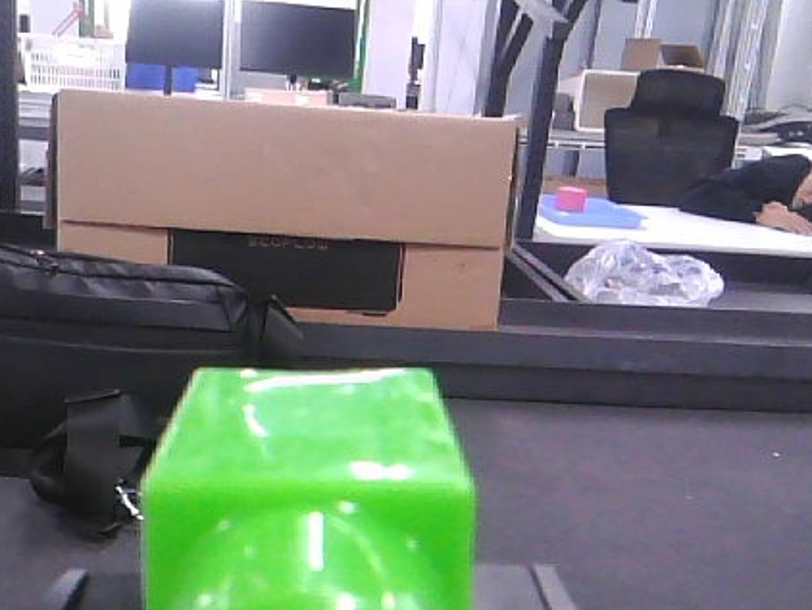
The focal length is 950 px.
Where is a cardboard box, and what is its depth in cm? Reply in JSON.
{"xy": [355, 214], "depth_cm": 94.5}
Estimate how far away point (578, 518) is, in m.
0.760
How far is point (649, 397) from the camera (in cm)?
100.2
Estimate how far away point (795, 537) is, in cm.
75.4
